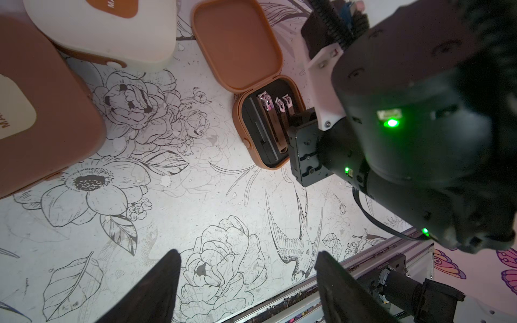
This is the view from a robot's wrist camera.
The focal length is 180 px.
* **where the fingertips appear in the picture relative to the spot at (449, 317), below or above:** above
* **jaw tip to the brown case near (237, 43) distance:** 10 in
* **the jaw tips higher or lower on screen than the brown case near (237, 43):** lower
